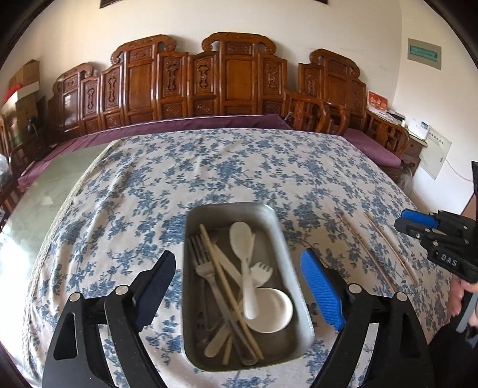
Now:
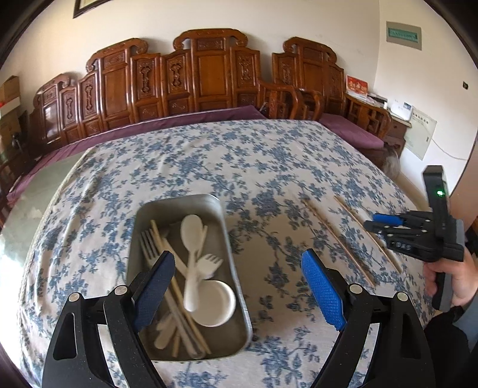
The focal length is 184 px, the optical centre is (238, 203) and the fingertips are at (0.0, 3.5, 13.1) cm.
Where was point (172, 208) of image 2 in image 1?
[221, 214]
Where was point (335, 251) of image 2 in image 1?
[367, 263]
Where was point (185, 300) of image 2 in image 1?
[245, 308]
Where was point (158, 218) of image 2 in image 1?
[206, 222]
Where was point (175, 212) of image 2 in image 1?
[223, 217]
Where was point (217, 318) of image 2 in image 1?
[272, 325]
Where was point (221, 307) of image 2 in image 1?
[275, 314]
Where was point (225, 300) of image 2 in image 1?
[278, 307]
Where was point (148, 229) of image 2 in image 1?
[198, 234]
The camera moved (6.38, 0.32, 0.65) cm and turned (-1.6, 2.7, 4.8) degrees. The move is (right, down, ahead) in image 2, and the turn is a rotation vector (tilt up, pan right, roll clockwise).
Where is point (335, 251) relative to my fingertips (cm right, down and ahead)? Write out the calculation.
Same point in image 1: (367, 263)
Lens distortion: too large to triangulate
Estimated depth ≈ 25.4 cm
Right of the camera ≈ 15.2 cm
Down from the camera ≈ 7.5 cm
Offset = (right, down, depth) − fingertips = (15.2, 7.5, 25.4) − (0.0, 3.5, 13.1) = (15.2, 4.0, 12.3) cm
Between the fingers? no
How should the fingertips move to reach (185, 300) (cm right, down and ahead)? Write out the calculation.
Same point in image 1: (245, 308)
Lens distortion: too large to triangulate
Estimated depth ≈ 16.8 cm
Right of the camera ≈ -5.6 cm
Down from the camera ≈ 10.2 cm
Offset = (right, down, depth) − fingertips = (-5.6, 10.2, 16.8) − (0.0, 3.5, 13.1) = (-5.6, 6.7, 3.7) cm
Between the fingers? no
